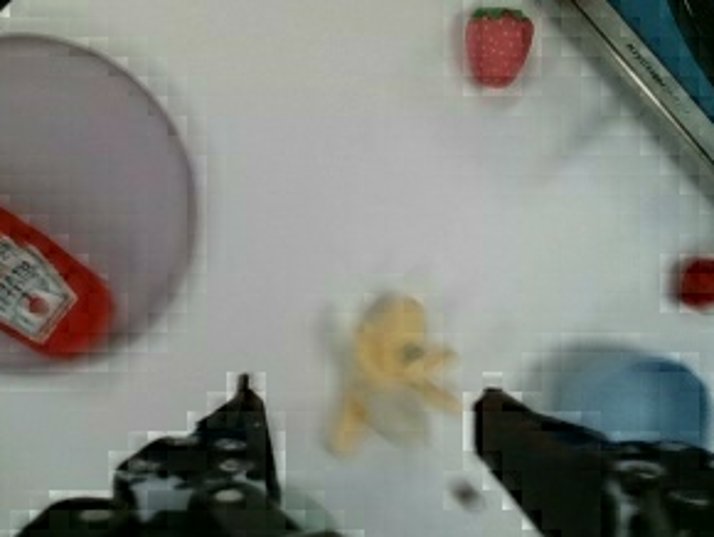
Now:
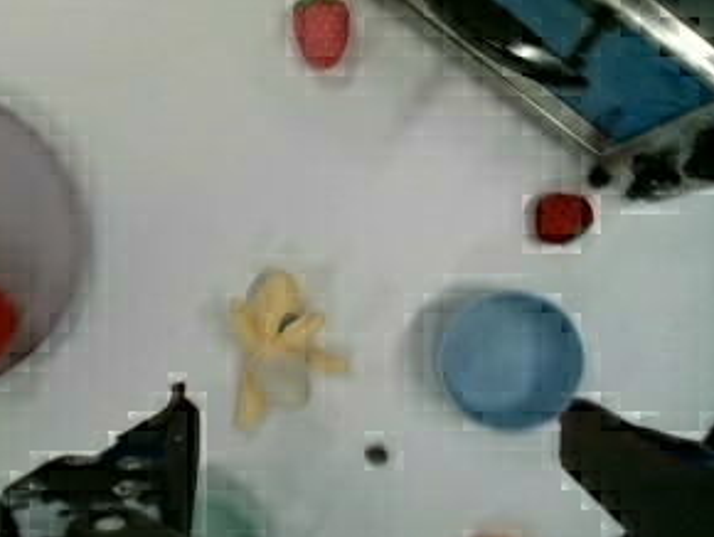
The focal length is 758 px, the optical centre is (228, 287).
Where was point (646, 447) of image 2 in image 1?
on the gripper
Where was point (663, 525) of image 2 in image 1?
on the gripper
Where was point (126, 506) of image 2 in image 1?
on the gripper
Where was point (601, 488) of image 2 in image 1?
on the gripper
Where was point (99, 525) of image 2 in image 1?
on the gripper
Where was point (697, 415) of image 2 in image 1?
hidden
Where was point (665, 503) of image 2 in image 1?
on the gripper
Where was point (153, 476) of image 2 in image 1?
on the gripper
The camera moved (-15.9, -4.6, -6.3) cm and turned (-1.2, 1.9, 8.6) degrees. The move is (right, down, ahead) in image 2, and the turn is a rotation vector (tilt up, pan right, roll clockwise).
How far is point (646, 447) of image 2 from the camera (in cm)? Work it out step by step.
Same point in image 1: it moves with the camera, so can't triangulate
Depth by eye ≈ 13.8 cm
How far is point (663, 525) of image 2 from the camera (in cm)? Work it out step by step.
Same point in image 1: it moves with the camera, so can't triangulate
Depth by eye ≈ 13.2 cm
